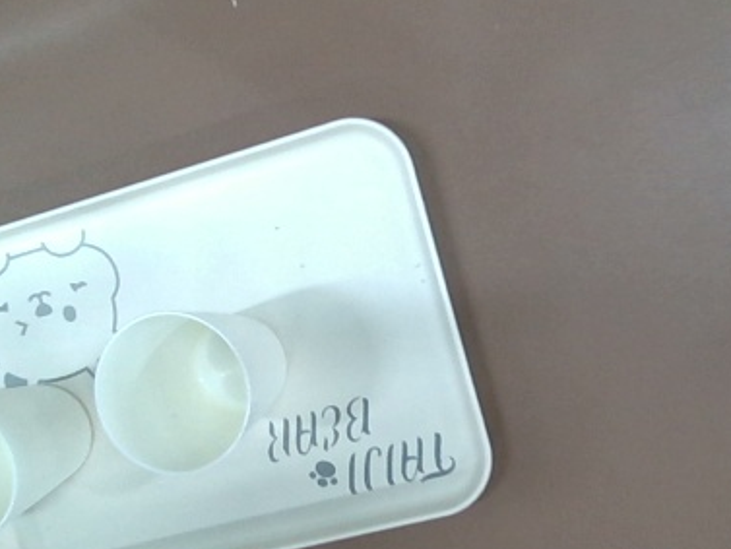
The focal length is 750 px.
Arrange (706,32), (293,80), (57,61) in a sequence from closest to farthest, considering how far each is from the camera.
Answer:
(706,32) → (293,80) → (57,61)

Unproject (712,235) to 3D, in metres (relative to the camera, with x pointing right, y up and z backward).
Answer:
(0.181, 0.020, -0.374)

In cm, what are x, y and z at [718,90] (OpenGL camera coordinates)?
(18.1, 9.5, -37.0)

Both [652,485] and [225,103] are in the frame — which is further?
[225,103]

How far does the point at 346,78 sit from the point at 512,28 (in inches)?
3.68

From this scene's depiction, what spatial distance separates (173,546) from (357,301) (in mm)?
185

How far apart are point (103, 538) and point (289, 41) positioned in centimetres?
31.2

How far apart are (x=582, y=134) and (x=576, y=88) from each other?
2.4 cm

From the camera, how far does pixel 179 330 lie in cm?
40.3

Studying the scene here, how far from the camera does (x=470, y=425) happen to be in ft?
1.331

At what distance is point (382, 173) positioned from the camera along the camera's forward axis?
0.410 meters

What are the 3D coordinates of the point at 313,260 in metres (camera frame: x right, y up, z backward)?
(-0.028, 0.007, -0.422)

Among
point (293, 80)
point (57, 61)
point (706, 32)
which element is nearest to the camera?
point (706, 32)

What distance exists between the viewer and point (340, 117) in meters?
0.418

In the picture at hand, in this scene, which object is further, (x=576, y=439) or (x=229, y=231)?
(x=229, y=231)

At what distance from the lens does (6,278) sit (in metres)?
0.467

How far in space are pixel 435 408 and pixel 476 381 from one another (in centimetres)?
2.7

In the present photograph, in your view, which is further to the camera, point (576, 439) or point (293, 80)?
point (293, 80)

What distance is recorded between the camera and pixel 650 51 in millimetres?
377

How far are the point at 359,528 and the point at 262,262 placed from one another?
0.159 metres

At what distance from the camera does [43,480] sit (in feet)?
1.318

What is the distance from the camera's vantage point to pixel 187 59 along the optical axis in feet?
1.431

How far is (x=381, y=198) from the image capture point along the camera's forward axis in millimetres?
411
